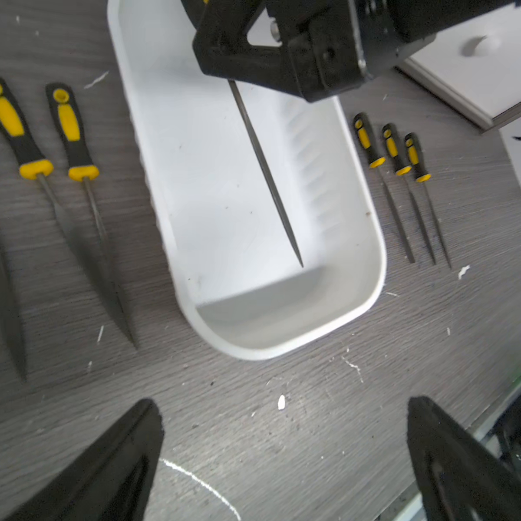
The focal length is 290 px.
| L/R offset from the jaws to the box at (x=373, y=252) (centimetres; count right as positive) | +7.6 |
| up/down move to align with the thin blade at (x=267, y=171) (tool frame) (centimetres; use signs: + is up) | +2.7 |
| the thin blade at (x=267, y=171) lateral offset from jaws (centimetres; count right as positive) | -1.0 |
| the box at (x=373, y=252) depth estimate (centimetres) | 23.3 |
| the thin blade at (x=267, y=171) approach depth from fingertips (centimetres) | 21.0 |
